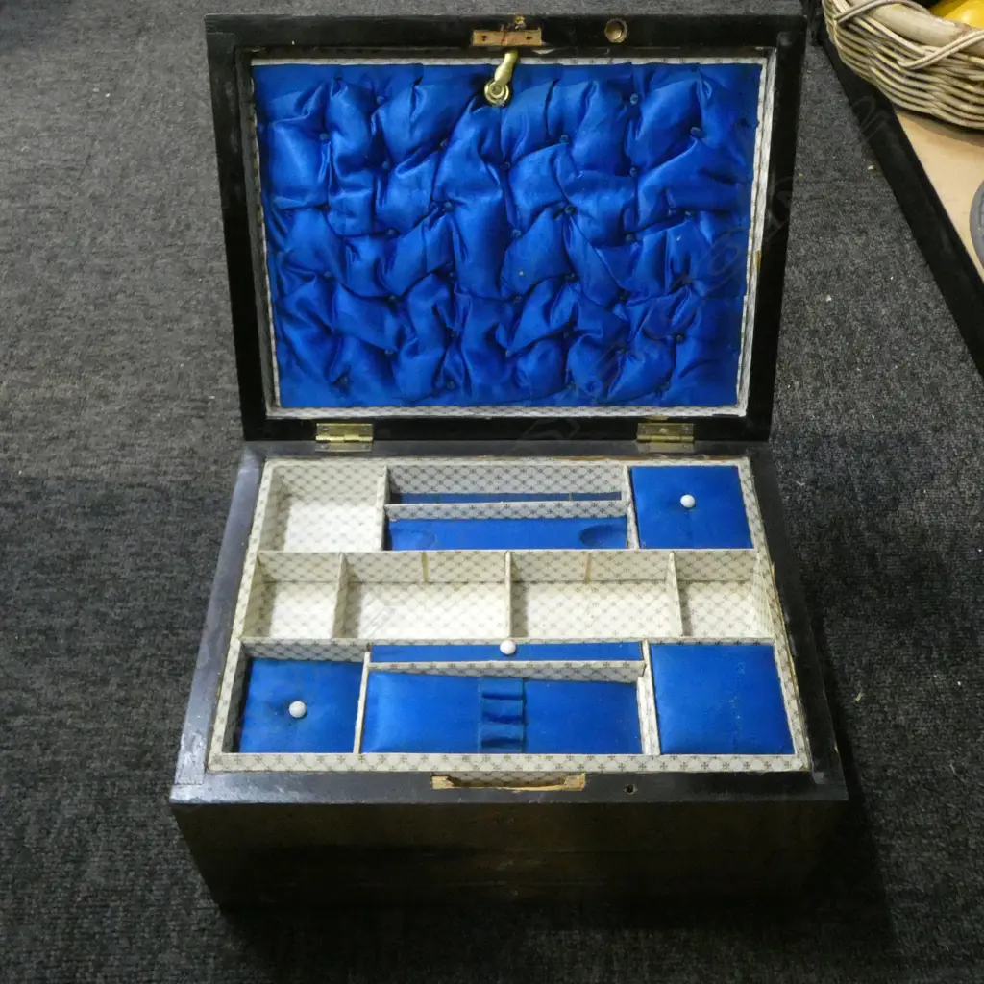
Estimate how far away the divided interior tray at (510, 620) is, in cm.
66.5
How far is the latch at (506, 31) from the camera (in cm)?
64.5
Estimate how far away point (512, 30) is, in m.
0.643
